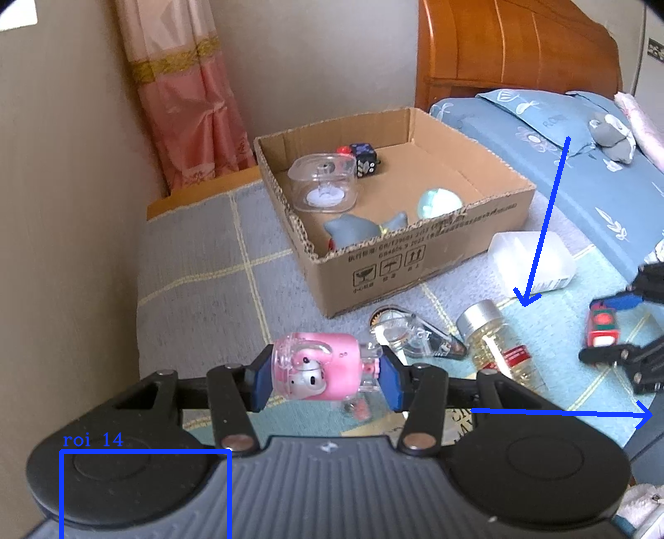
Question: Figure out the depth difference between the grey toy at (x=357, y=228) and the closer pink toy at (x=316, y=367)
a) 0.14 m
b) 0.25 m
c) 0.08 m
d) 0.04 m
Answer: a)

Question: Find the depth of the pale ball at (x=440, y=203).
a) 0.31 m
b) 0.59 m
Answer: a)

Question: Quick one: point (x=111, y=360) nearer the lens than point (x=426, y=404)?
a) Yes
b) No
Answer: b)

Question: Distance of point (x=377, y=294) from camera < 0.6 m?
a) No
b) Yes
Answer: b)

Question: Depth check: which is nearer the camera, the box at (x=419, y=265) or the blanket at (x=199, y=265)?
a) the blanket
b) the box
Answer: b)

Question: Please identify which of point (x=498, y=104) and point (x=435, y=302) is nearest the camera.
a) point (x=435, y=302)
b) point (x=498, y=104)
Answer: a)

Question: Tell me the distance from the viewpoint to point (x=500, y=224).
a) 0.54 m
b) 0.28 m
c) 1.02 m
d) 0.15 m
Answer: b)

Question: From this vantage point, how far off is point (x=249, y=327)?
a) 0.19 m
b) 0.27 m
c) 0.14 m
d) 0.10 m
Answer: b)

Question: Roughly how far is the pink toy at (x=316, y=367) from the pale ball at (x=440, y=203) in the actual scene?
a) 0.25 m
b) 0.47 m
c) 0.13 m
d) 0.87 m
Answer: a)

